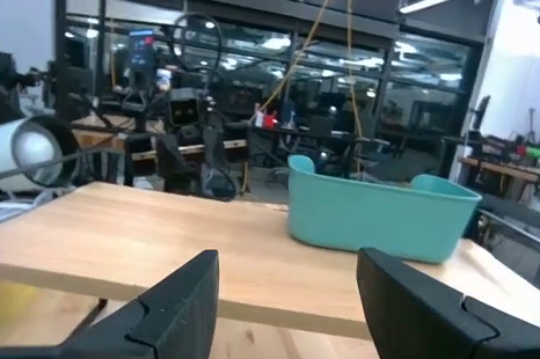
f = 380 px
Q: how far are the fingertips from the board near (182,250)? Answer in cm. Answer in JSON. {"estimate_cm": 17.6}
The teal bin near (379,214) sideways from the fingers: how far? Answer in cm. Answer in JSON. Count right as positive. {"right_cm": 8.3}
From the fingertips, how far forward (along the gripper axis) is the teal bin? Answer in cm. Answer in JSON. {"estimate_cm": 18.2}
